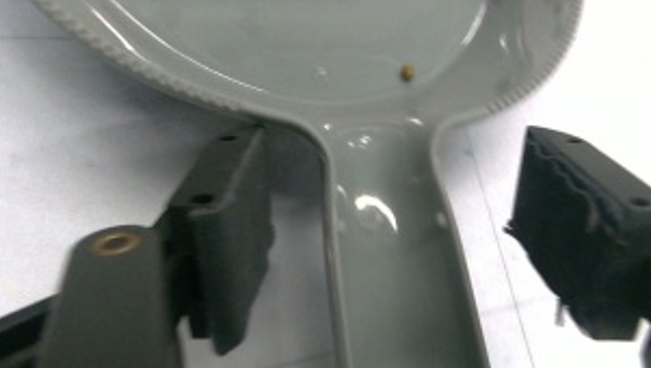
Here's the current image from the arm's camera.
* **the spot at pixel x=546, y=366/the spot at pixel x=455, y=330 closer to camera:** the spot at pixel x=455, y=330
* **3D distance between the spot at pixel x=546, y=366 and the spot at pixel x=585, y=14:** 13.9 centimeters
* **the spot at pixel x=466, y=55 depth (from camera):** 14.2 centimeters
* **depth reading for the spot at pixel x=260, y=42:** 12.7 centimeters
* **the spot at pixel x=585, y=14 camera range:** 18.3 centimeters
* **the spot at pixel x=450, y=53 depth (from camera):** 14.3 centimeters
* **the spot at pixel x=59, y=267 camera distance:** 11.1 centimeters
